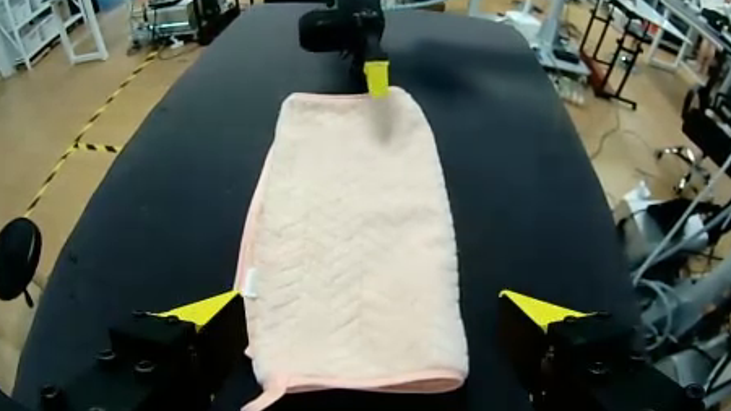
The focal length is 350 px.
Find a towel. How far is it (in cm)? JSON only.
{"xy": [354, 237], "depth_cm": 30.4}
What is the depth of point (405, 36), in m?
0.650
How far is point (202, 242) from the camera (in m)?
0.319
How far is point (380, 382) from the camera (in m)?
0.203
